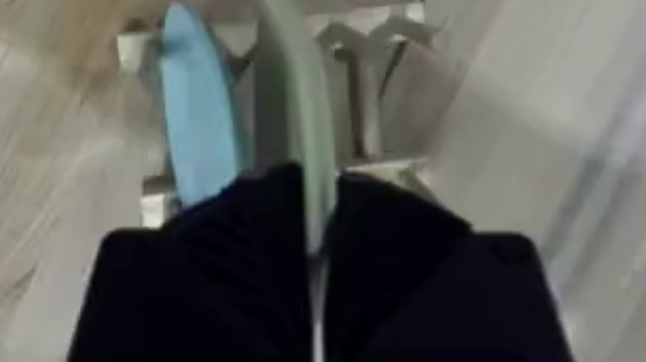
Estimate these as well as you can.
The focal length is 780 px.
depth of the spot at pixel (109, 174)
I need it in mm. roughly 330mm
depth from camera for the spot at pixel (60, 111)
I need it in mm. roughly 318mm
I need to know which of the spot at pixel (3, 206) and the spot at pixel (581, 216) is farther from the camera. the spot at pixel (581, 216)
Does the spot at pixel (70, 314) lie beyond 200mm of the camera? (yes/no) yes
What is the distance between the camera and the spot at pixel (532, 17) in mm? roughly 347mm
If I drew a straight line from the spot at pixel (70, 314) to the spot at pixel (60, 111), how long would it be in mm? roughly 93mm
